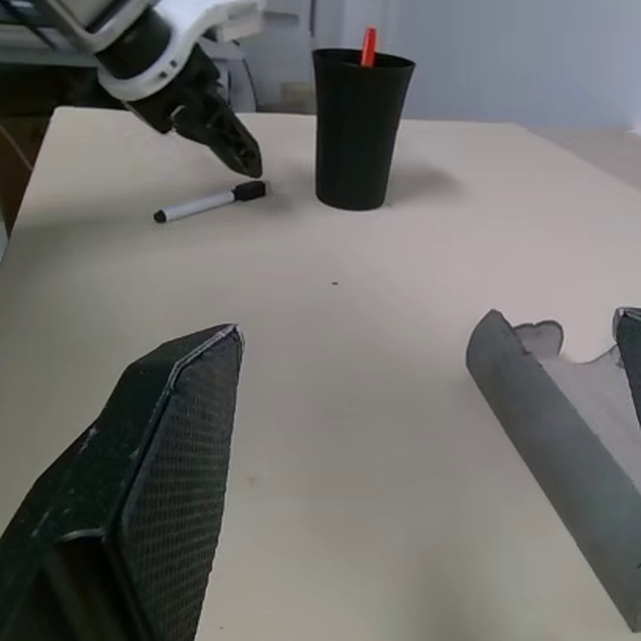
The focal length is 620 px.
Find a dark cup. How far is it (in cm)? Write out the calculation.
Position in the image: (366, 145)
Edges: (318, 129), (396, 129)
Apparent size = 396 − 318 = 78 px
True size ≈ 6.2 cm
Distance from the camera = focal length × true size / apparent size = 620 × 6.2 / 78 = 49.3 cm
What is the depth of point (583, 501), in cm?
23.3
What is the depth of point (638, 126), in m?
0.86
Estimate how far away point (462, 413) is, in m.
0.30
